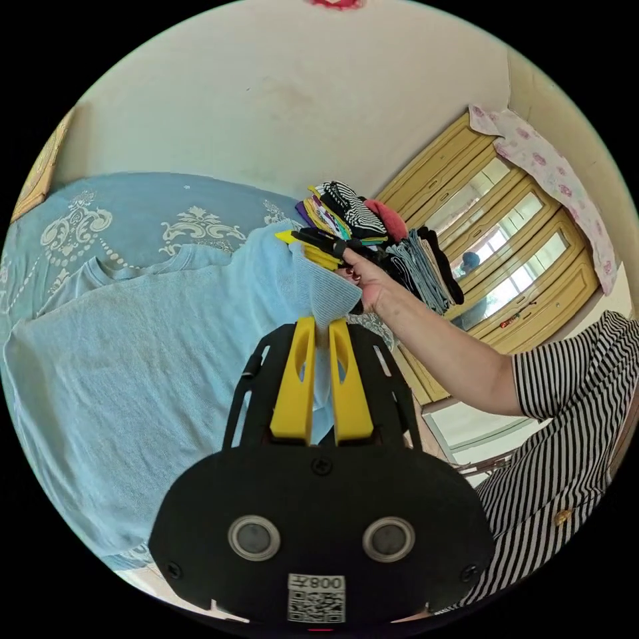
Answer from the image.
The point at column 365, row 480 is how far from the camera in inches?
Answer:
About 1.7 inches
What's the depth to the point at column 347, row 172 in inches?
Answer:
About 45.8 inches
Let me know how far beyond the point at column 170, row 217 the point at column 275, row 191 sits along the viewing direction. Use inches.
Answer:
About 23.3 inches
